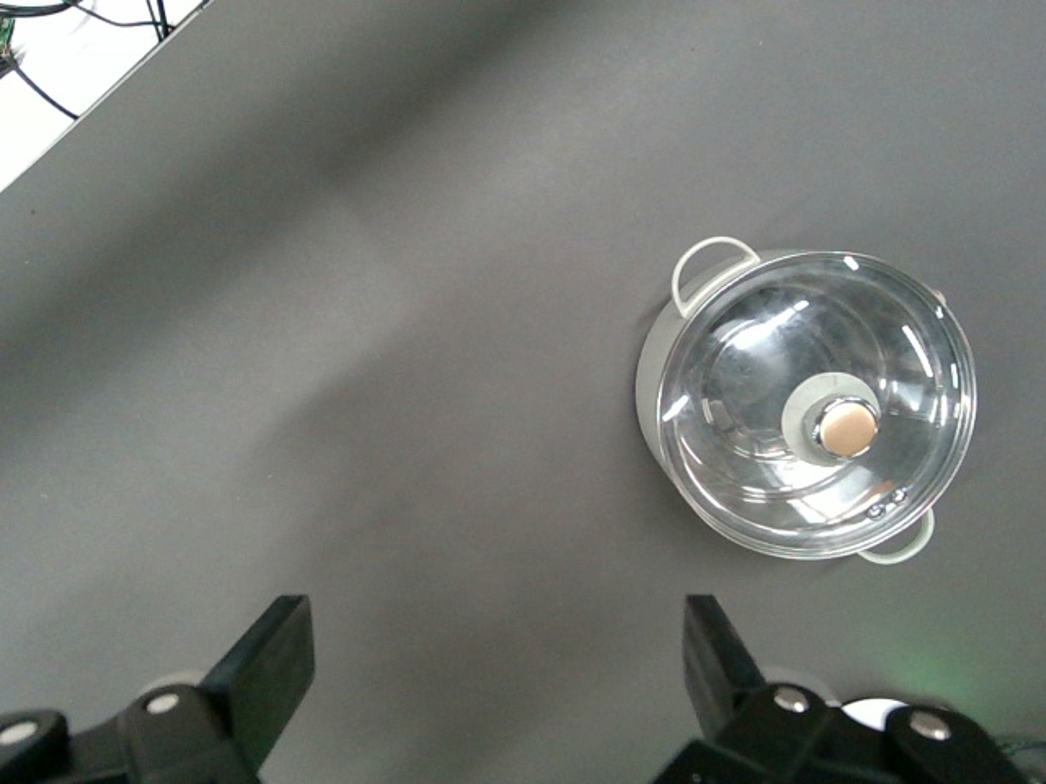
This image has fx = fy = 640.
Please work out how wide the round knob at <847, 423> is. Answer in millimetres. About 39 mm.
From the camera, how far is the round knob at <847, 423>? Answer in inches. About 16.6 in.
